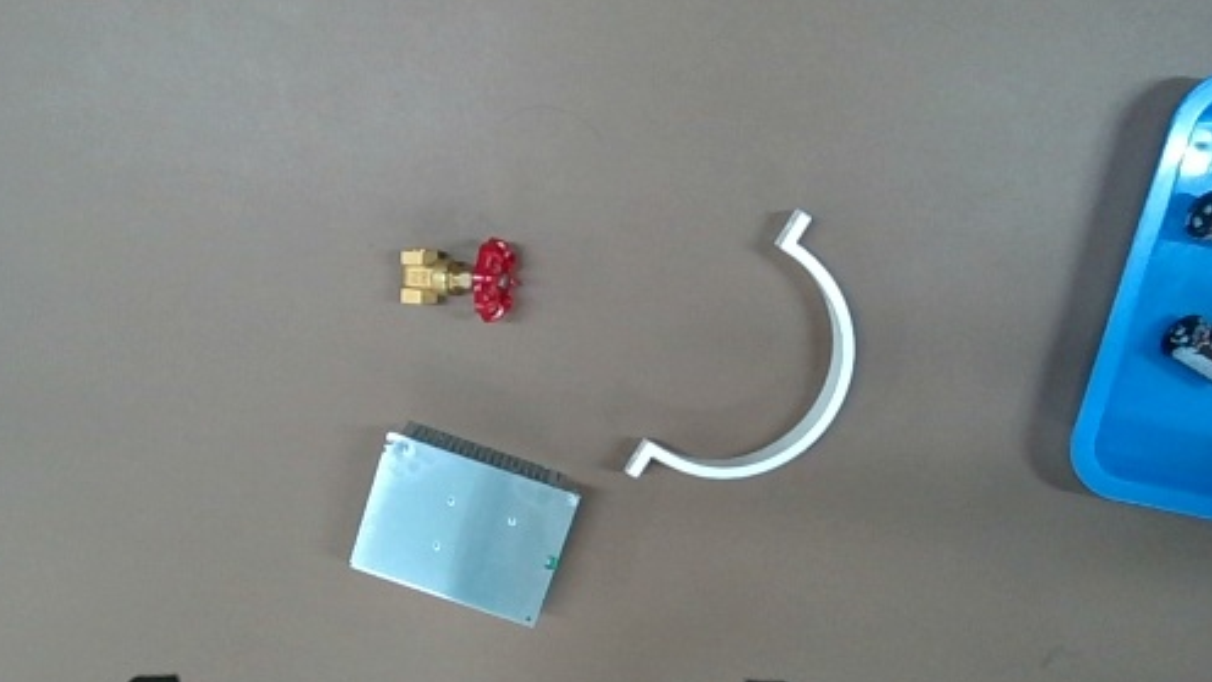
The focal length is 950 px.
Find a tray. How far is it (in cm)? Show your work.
Location: (1161, 438)
Opposite edges: (1182, 101), (1182, 512)
Apparent size = 512 - 101 = 411 px
Real size ≈ 25.0 cm
Depth = focal length × real size / apparent size = 950 × 25.0 / 411 = 57.8 cm
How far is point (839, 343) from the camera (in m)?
0.592
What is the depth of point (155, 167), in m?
0.625
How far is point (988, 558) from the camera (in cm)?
63.5
